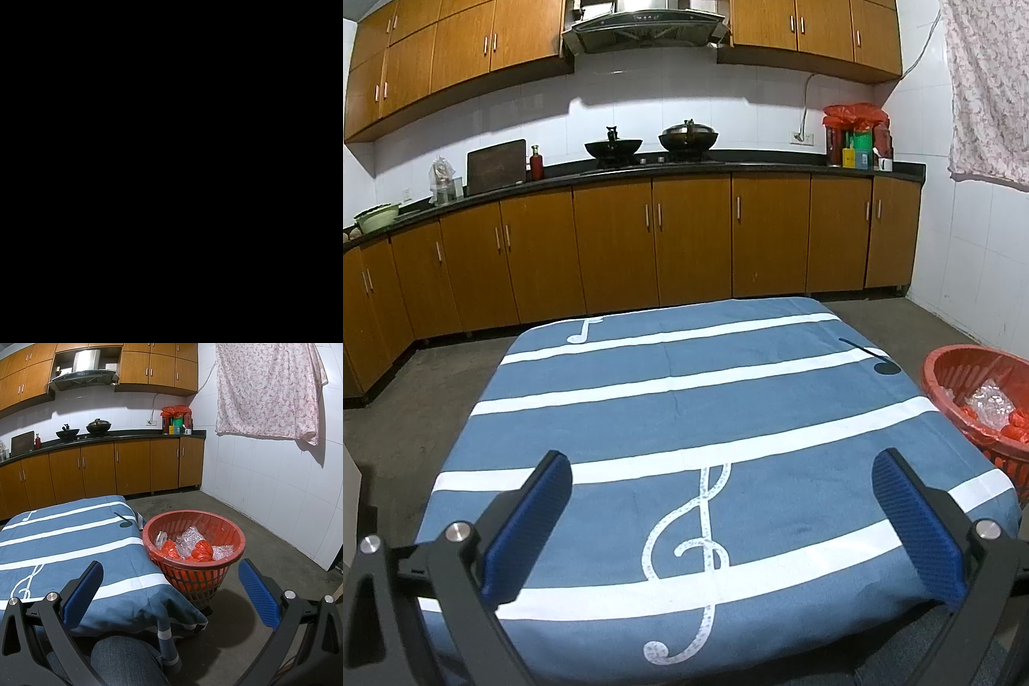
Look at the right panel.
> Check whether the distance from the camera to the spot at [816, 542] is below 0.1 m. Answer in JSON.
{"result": false}
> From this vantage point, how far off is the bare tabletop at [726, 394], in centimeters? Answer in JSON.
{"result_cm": 41.1}
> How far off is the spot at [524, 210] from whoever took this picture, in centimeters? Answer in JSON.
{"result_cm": 155.7}
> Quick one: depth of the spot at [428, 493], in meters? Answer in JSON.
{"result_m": 0.876}
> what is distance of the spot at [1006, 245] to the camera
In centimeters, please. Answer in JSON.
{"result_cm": 114.5}
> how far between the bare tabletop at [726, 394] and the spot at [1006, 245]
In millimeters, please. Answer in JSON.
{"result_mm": 1674}
